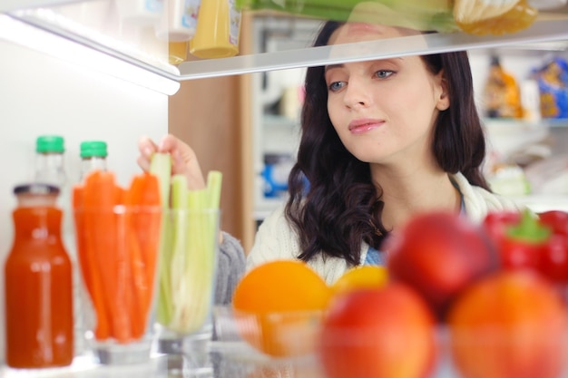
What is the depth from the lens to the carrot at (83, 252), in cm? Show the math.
Edges: (74, 187), (103, 339)
Actual size across the view ≈ 14.7 cm
Apparent size = √((103 − 74)² + (339 − 187)²) = 155 px
Focal length ≈ 710 px
Distance = focal length × actual size / apparent size = 710 × 14.7 / 155 = 67.3 cm
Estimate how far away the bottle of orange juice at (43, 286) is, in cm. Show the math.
Edges: (36, 182), (39, 367)
Actual size across the view ≈ 17.6 cm
Apparent size = √((39 − 36)² + (367 − 182)²) = 185 px
Distance = focal length × actual size / apparent size = 710 × 17.6 / 185 = 67.5 cm
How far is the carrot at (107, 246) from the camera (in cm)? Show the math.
Edges: (101, 171), (115, 340)
Actual size across the view ≈ 15.9 cm
Apparent size = √((115 − 101)² + (340 − 171)²) = 170 px
Distance = focal length × actual size / apparent size = 710 × 15.9 / 170 = 66.4 cm
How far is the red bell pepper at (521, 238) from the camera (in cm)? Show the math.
Edges: (485, 231), (551, 231)
Actual size across the view ≈ 5.3 cm
Apparent size = 551 − 485 = 66 px
Distance = focal length × actual size / apparent size = 710 × 5.3 / 66 = 57.0 cm
